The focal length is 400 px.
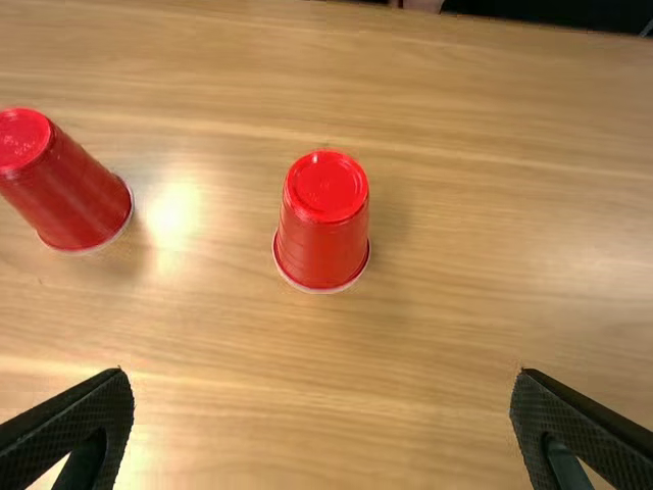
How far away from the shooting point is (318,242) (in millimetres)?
306

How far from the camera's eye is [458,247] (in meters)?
0.40

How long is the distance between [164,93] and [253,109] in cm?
10.9

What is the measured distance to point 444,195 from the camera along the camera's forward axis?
0.43 metres

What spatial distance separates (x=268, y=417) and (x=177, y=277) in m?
0.15

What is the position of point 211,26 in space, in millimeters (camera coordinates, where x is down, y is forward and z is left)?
(-290, 516, 142)

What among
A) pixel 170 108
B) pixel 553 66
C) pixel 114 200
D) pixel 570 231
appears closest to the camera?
pixel 114 200

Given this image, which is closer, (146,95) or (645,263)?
(645,263)

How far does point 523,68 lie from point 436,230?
276 mm

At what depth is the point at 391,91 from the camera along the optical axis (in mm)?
483

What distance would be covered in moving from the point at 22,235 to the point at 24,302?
0.07 metres

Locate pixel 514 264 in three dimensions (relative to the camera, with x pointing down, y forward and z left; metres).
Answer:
(0.018, 0.398, -0.196)

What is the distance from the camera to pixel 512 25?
1.773 feet

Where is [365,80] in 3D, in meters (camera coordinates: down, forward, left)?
(-0.206, 0.489, -0.057)

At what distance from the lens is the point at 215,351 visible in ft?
1.16

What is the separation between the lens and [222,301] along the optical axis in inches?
14.59

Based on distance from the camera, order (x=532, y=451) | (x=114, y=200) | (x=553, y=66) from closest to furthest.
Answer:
(x=532, y=451) → (x=114, y=200) → (x=553, y=66)

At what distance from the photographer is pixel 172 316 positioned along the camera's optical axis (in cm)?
36.3

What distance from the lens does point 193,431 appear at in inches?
12.82

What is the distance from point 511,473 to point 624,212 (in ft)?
1.00

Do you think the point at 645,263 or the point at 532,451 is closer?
the point at 532,451

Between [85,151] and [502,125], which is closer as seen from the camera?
[85,151]

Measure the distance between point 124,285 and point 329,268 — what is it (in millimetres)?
195
